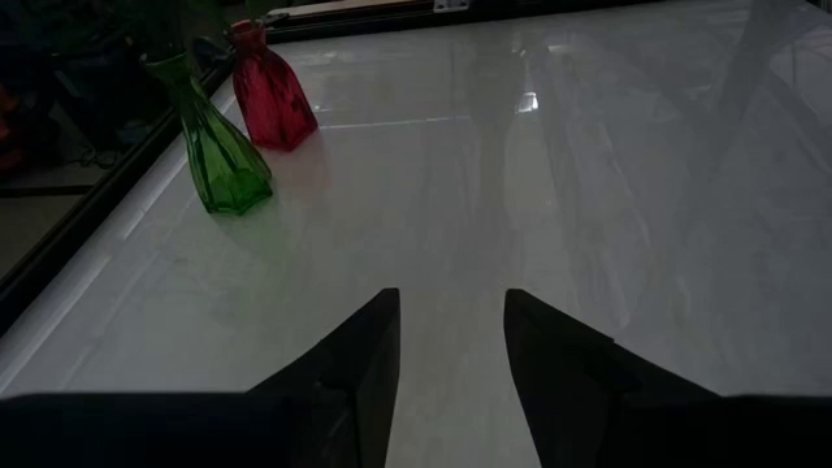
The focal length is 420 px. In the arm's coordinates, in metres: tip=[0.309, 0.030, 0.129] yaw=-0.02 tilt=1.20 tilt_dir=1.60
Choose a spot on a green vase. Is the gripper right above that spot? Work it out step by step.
Green vase: at (229, 169)
Spot straight below the gripper: below the image
Error right in the image ~ -0.176 m
Error up in the image ~ 0.224 m
Image right, in the arm's axes = (cos(yaw), sin(yaw)) = (cos(-0.02), sin(-0.02)) = (1.000, -0.020)
Image up, in the arm's axes = (-sin(yaw), cos(yaw)) = (0.020, 1.000)
Move = error right * image right + error up * image up = -0.176 * (1.000, -0.020) + 0.224 * (0.020, 1.000) = (-0.172, 0.228) m
Goal = tip + move = (0.309, 0.030) + (-0.172, 0.228) = (0.137, 0.258) m
Distance to move = sqrt((-0.172)**2 + 0.228**2) = 0.286 m
Lined up (within 0.02 m)? 0.286 >= 0.02, so no
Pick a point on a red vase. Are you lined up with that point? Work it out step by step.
Red vase: at (278, 116)
Spot straight below the gripper: below the image
Error right in the image ~ -0.152 m
Error up in the image ~ 0.302 m
Image right, in the arm's axes = (cos(yaw), sin(yaw)) = (cos(-0.02), sin(-0.02)) = (1.000, -0.020)
Image up, in the arm's axes = (-sin(yaw), cos(yaw)) = (0.020, 1.000)
Move = error right * image right + error up * image up = -0.152 * (1.000, -0.020) + 0.302 * (0.020, 1.000) = (-0.146, 0.305) m
Goal = tip + move = (0.309, 0.030) + (-0.146, 0.305) = (0.163, 0.335) m
Distance to move = sqrt((-0.146)**2 + 0.305**2) = 0.338 m
Lined up (within 0.02 m)? 0.338 >= 0.02, so no
